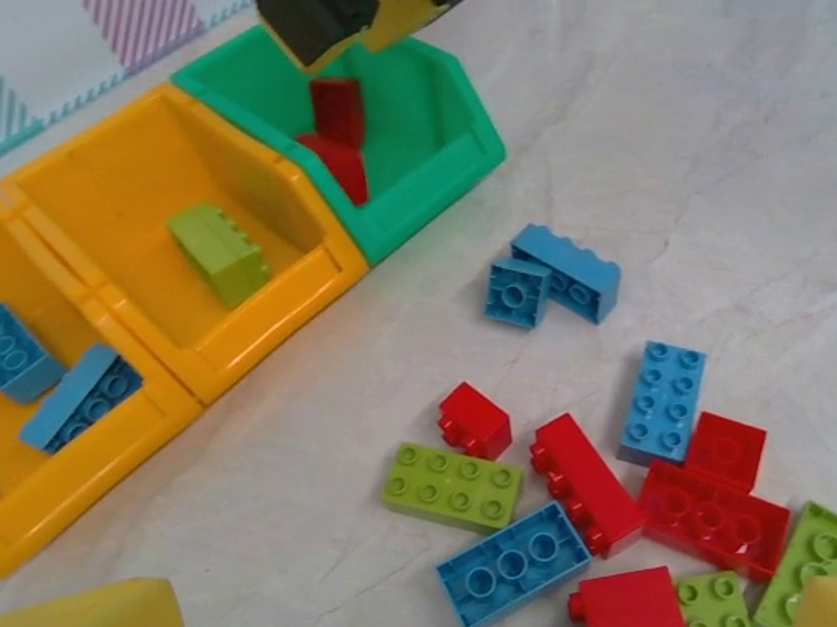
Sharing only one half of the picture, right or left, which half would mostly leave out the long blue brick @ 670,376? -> Left.
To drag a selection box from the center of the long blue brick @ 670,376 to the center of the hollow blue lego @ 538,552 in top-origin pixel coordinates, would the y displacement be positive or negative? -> Positive.
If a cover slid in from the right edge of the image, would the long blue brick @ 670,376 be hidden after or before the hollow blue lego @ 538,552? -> Before.
